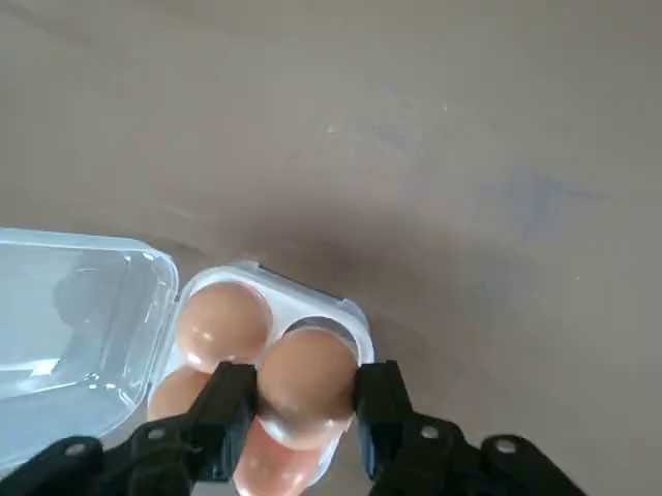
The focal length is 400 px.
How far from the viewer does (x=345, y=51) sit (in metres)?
0.209

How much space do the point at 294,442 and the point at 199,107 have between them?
0.179 meters

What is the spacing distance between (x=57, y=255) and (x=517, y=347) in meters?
0.234

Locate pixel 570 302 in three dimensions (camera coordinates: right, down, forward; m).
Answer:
(0.130, 0.028, 0.218)

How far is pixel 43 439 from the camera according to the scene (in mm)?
179

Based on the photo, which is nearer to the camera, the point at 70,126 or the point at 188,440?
the point at 188,440

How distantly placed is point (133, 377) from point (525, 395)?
0.216 metres

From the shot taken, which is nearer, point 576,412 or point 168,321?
point 168,321

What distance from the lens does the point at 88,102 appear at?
22.5 cm

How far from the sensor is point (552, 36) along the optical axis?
20.0cm

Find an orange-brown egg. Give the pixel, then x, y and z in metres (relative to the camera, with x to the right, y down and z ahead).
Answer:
(306, 381), at (-0.009, 0.042, 0.129)

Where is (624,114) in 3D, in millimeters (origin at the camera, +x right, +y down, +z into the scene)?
(148, -71, 202)

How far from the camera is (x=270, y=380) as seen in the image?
131mm

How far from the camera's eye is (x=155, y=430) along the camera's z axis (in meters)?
0.099

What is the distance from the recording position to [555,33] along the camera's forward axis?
0.199 metres

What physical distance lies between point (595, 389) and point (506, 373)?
0.050 meters

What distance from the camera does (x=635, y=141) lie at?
0.204 m
